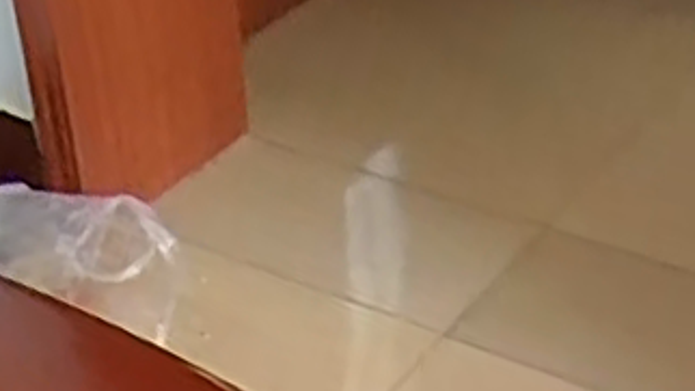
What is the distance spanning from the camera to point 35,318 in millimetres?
644

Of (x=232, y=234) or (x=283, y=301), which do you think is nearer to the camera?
(x=283, y=301)

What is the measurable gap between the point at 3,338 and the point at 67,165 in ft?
2.54

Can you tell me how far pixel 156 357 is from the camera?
24.17 inches

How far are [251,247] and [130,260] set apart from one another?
45.5 cm

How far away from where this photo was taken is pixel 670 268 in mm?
1368

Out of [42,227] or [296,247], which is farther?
[296,247]

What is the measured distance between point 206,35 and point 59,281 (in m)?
0.39

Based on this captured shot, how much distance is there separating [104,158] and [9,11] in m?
0.20

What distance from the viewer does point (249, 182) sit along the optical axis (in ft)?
5.37

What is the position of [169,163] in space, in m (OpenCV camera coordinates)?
(-0.206, -0.038, 1.476)

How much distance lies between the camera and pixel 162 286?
1.21m

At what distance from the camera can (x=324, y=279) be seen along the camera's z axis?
1720 millimetres

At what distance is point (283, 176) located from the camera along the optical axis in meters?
1.65

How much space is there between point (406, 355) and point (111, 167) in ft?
1.27

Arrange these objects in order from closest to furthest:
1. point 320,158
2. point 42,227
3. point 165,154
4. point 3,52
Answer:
point 42,227 → point 3,52 → point 165,154 → point 320,158

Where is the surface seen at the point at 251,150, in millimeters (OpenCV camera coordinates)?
(-122, -57, 1618)

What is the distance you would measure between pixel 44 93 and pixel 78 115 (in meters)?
0.04

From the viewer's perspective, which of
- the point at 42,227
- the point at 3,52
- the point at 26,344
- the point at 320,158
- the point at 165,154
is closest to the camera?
the point at 26,344

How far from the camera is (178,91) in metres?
1.44

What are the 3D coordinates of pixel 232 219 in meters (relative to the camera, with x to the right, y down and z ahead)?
(-0.149, 0.031, 1.648)

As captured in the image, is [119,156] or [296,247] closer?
[119,156]

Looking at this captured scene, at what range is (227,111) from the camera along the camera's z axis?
5.057ft
